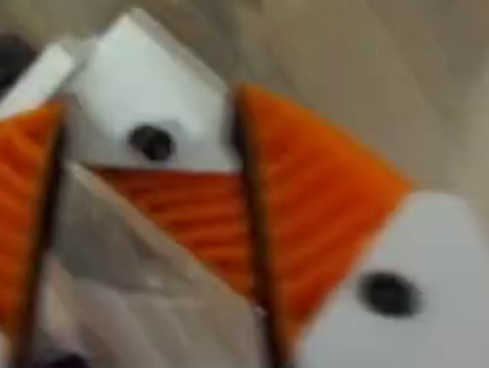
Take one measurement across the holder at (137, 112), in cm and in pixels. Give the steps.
Physical size ≈ 3.9 cm
Edges: (153, 17), (153, 167)
Size in pixels = 167 - 17 = 150 px
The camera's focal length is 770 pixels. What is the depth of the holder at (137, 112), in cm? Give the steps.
Distance from the camera = focal length × physical size / size in pixels = 770 × 3.9 / 150 = 20.0 cm
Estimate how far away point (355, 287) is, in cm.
11.7
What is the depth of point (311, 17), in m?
0.346
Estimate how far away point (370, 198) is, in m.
0.139
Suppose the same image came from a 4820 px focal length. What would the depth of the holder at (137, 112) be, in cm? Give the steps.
Distance from the camera = focal length × physical size / size in pixels = 4820 × 3.9 / 150 = 125.3 cm
